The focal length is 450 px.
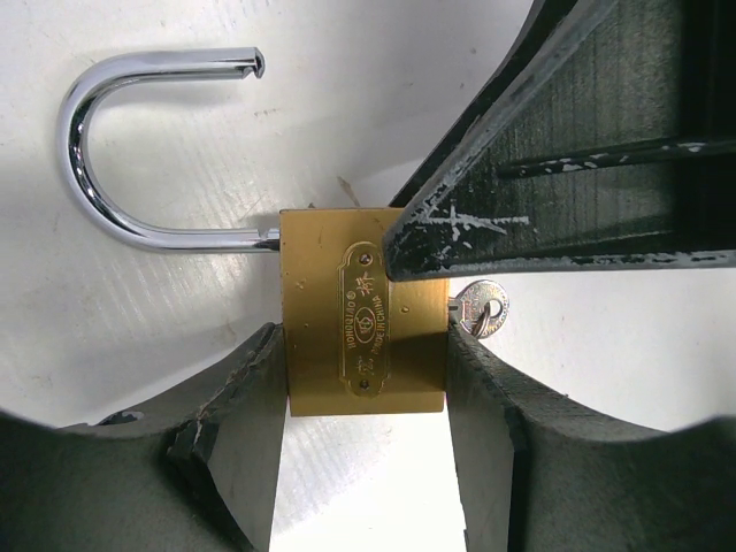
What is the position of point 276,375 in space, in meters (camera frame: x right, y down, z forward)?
(-0.025, 0.025, 0.121)

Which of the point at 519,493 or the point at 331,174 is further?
the point at 331,174

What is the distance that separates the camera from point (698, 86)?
0.089 meters

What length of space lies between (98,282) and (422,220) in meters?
0.101

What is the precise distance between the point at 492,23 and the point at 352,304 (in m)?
0.147

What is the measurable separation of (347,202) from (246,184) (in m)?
0.038

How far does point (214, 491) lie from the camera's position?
0.075m

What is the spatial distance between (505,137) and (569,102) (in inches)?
0.56

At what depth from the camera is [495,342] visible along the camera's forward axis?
20.6 centimetres

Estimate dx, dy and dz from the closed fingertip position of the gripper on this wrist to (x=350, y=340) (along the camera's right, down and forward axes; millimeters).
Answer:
(-6, 0, -13)

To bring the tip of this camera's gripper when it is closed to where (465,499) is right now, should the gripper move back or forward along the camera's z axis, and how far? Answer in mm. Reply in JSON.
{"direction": "back", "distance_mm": 33}

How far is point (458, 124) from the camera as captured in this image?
0.463 feet

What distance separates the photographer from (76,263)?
13.4 centimetres

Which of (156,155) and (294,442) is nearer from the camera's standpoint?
(156,155)

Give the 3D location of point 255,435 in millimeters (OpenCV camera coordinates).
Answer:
(-25, 35, 101)

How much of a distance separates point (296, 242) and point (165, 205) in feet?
0.154

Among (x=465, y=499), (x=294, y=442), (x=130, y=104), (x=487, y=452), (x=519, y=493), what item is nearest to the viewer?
(x=519, y=493)

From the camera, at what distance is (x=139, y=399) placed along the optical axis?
143mm

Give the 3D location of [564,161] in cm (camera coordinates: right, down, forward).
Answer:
(4.3, -2.6, 9.8)

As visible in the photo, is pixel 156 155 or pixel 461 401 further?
pixel 156 155

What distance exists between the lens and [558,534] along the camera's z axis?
0.210 feet

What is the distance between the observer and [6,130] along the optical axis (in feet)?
0.409

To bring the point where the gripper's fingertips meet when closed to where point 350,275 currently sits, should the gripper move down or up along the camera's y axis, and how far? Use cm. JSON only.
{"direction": "up", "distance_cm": 2.0}

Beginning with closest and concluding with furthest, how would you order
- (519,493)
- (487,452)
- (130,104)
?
1. (519,493)
2. (487,452)
3. (130,104)

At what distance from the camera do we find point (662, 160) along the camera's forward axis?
0.305ft

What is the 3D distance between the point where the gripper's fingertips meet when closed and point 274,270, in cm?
4.1
